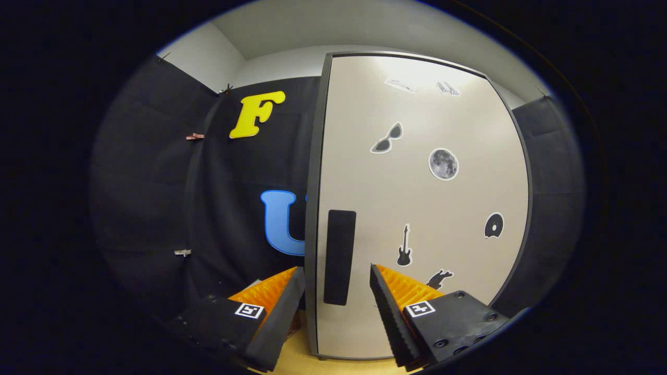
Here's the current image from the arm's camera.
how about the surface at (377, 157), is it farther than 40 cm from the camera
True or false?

false

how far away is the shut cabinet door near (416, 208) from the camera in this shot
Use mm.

About 182 mm from the camera.

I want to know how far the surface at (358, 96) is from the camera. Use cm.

It's roughly 21.3 cm from the lens.

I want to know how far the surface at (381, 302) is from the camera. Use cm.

The depth is 8.7 cm.

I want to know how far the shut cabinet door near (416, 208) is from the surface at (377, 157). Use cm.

Straight line: 8.5 cm.

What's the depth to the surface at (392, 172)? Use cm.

I'd estimate 19.3 cm.

